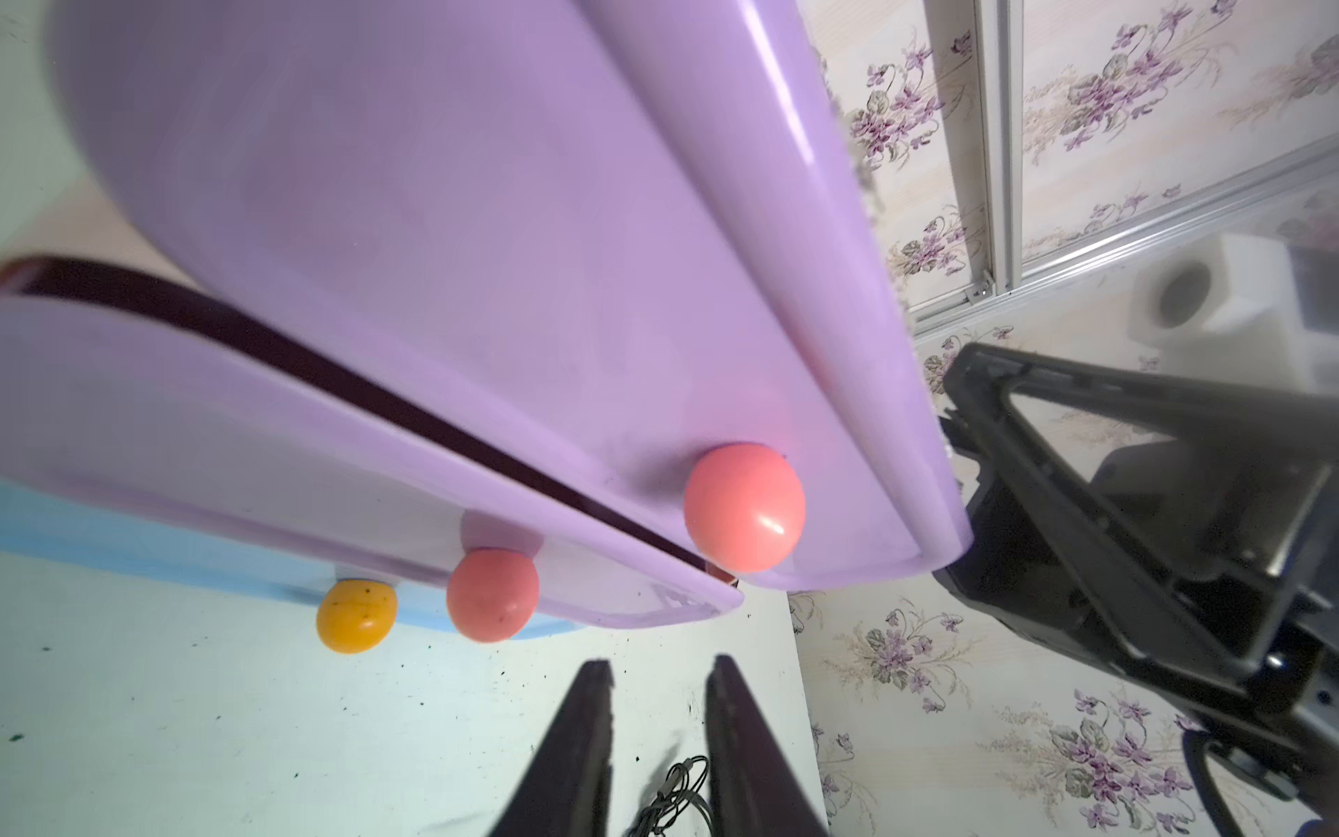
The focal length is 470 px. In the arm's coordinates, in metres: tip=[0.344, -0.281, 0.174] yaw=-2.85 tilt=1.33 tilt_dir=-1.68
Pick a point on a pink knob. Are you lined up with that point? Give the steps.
Pink knob: pixel (746, 518)
Spot straight below the gripper: (273, 727)
Offset right in the image ≈ -0.019 m, after correcting for the viewing angle (in raw pixels, the point is right of the landing spot)
Offset up in the image ≈ 0.018 m
Image right, in the arm's axes = (cos(yaw), sin(yaw)) = (cos(-2.85), sin(-2.85)) = (-0.958, -0.287)
Image up, in the arm's axes = (-sin(yaw), cos(yaw)) = (0.287, -0.958)
Move = offset right × image right + offset up × image up = -0.019 × (-0.958, -0.287) + 0.018 × (0.287, -0.958) = (0.023, -0.012) m
Goal = tip + move = (0.344, -0.281) + (0.023, -0.012) = (0.367, -0.293) m
Length of the move = √(0.023² + (-0.012)²) = 0.026 m
Lined up (within 0.02 m)? 0.026 ≥ 0.02, so no
